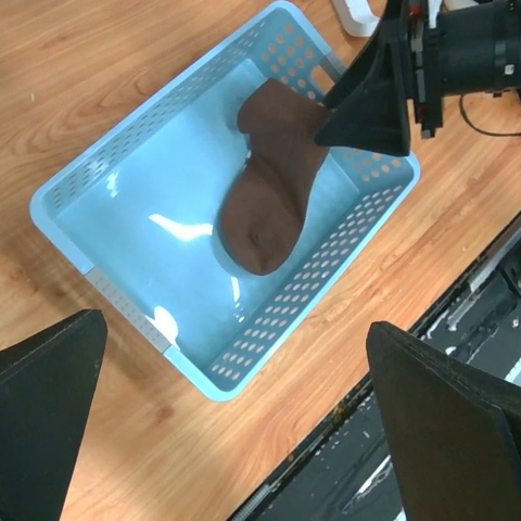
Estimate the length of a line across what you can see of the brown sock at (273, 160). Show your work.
Physical size ≈ 17.1 cm
Opposite edges: (239, 264), (296, 94)
Apparent size = sqrt((296 - 239)^2 + (264 - 94)^2) = 179 px
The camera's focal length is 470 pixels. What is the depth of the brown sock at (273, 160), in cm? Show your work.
Depth = focal length * physical size / apparent size = 470 * 17.1 / 179 = 44.9 cm
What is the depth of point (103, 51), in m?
0.435
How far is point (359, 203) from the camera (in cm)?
49.4
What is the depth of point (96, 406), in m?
0.401
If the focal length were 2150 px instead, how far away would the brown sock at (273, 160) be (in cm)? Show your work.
Depth = focal length * physical size / apparent size = 2150 * 17.1 / 179 = 205.4 cm
